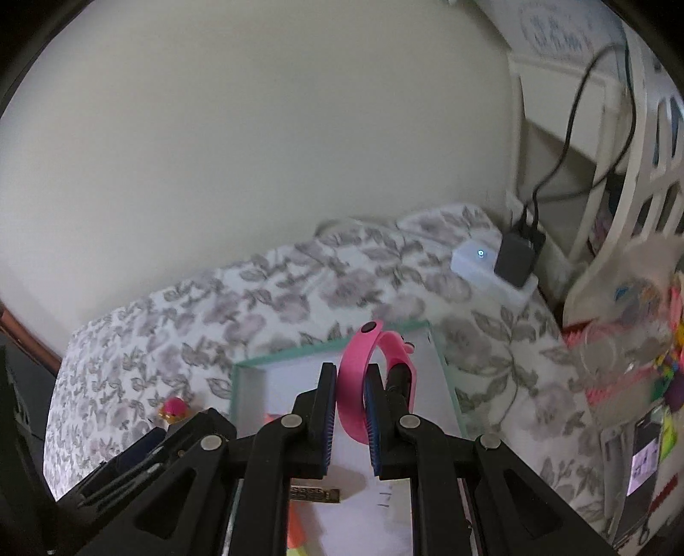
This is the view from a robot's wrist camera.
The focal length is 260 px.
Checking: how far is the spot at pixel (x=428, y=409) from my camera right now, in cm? 23.5cm
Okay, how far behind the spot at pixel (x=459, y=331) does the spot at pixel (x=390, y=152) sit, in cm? 8.7cm
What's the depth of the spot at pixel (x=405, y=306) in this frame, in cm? 31.7cm
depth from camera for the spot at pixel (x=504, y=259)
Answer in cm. 24.9cm
